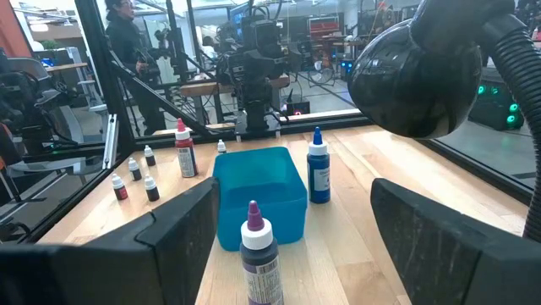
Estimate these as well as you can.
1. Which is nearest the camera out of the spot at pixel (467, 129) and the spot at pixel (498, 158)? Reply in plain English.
The spot at pixel (498, 158) is the nearer one.
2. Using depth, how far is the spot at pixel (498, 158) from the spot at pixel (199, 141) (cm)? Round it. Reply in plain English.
My estimate is 249 cm.
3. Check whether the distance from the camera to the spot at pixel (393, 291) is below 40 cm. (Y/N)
Y
